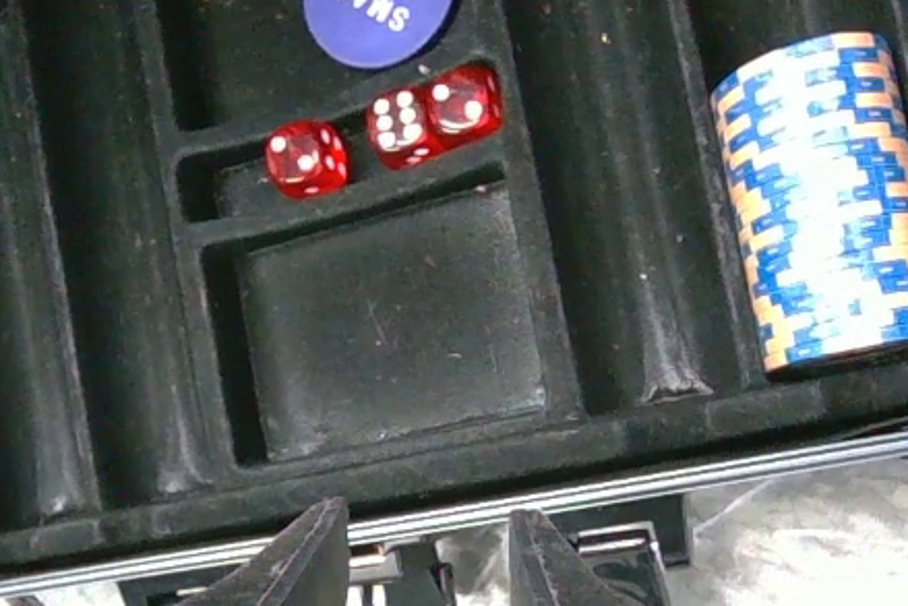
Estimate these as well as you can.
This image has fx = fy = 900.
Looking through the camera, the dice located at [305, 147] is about 258 millimeters away.
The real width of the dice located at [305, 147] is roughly 23 millimeters.
